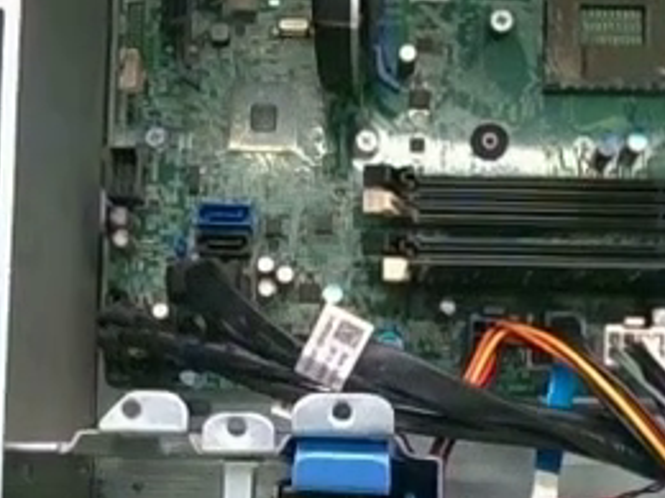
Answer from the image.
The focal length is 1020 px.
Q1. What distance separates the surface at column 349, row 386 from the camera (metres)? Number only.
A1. 0.249

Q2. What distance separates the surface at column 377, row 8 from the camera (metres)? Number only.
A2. 0.308

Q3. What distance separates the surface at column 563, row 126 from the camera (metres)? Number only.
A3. 0.329

